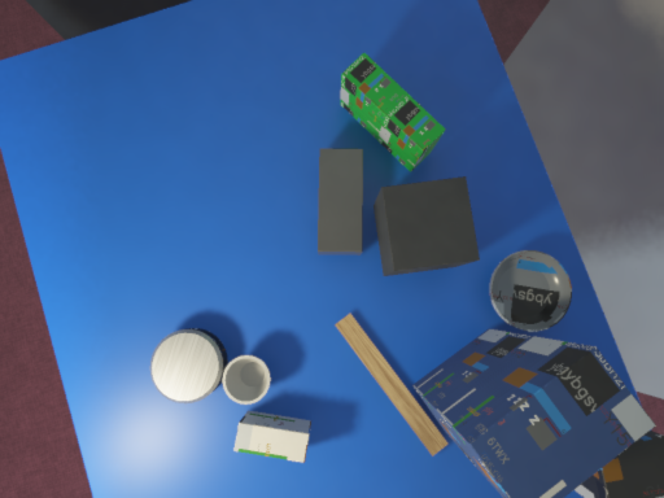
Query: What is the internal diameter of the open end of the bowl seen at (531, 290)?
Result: 9 cm
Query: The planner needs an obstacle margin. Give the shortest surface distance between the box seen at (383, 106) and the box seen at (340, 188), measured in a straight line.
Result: 3 cm
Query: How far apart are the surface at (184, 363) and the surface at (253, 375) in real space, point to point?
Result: 8 cm
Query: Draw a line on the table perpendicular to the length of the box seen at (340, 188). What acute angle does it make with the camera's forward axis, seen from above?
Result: 89°
